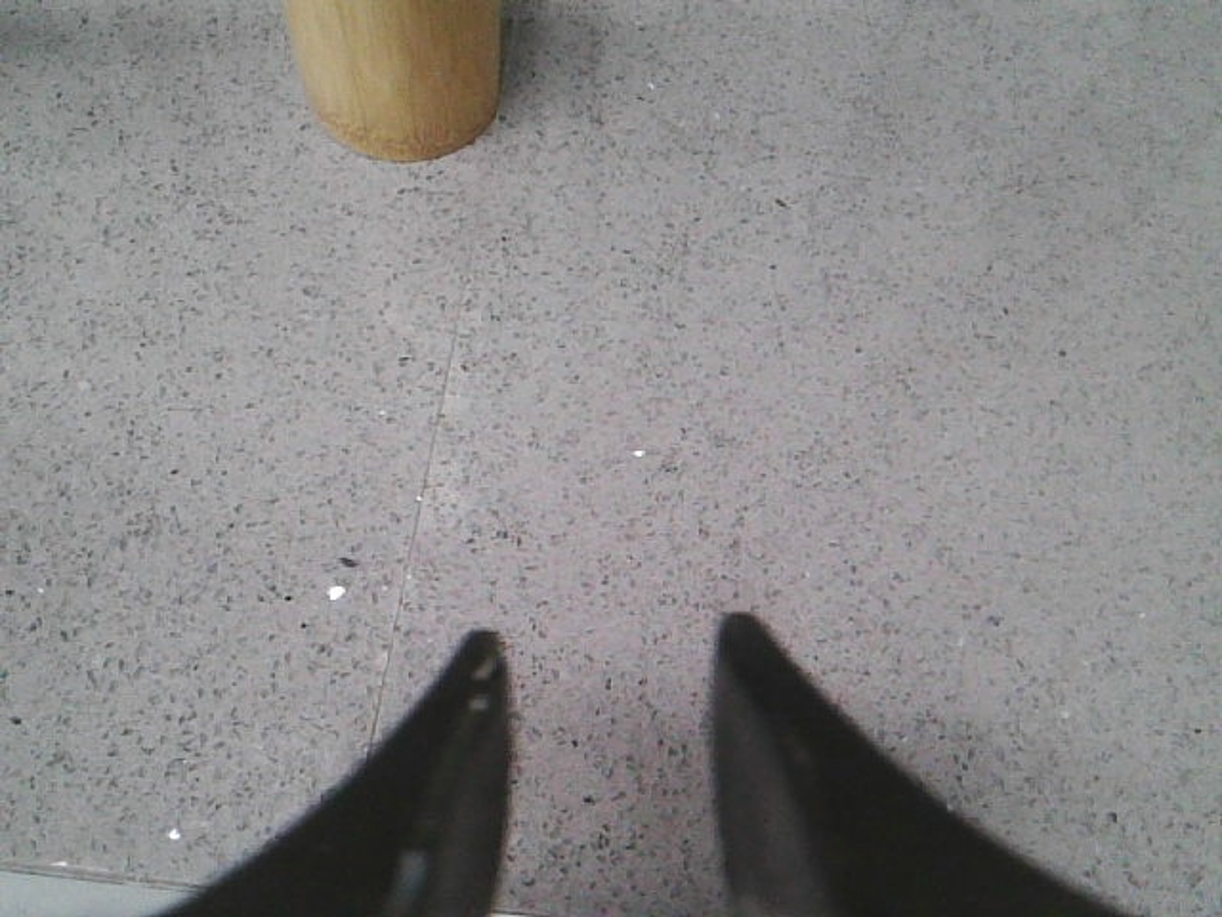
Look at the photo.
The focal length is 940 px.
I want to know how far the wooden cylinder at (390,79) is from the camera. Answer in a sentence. I'd estimate 13.5 inches.
